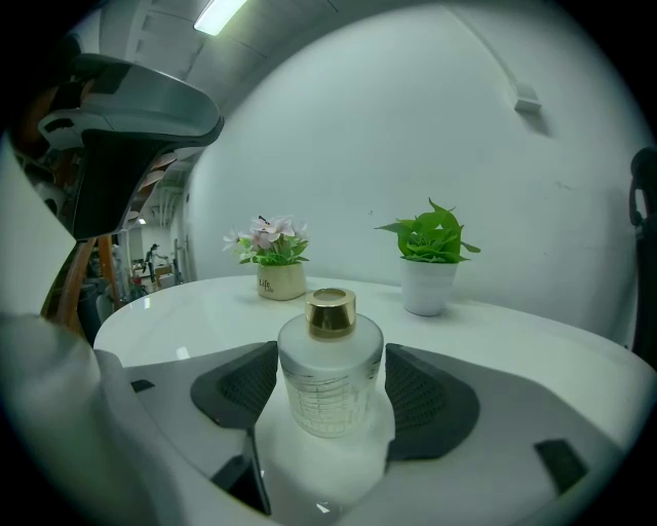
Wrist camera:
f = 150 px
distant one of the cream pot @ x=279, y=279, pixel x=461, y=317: The cream pot @ x=279, y=279.
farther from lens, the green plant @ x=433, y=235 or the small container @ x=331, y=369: The green plant.
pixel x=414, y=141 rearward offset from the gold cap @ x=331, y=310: 28 centimetres.
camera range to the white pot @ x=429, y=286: 23 centimetres.
